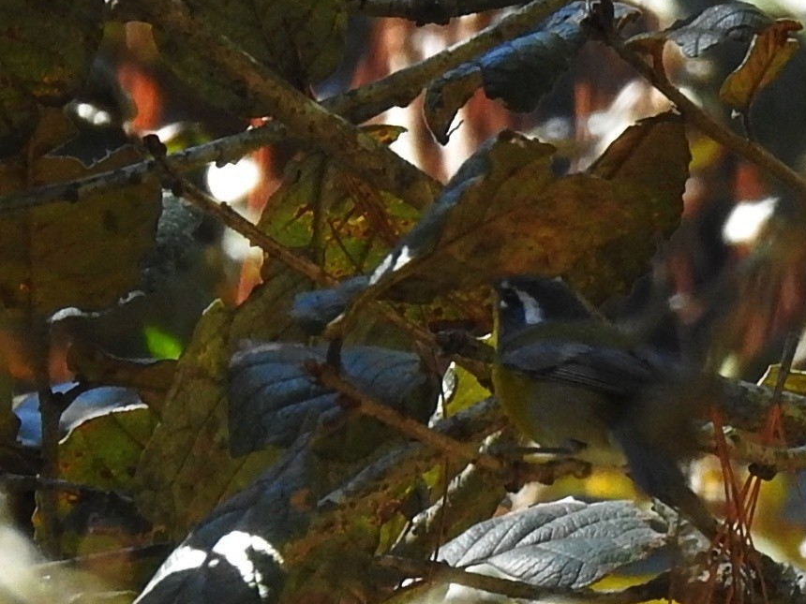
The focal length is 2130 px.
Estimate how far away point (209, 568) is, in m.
0.657
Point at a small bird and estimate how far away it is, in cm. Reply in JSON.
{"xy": [592, 390], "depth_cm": 94.3}
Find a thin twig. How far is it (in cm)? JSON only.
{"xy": [403, 420], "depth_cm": 68.2}
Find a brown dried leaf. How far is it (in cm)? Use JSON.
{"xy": [760, 64], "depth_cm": 79.6}
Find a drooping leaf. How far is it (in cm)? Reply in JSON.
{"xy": [545, 214], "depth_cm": 67.5}
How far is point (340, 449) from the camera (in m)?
0.714
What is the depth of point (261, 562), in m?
0.659
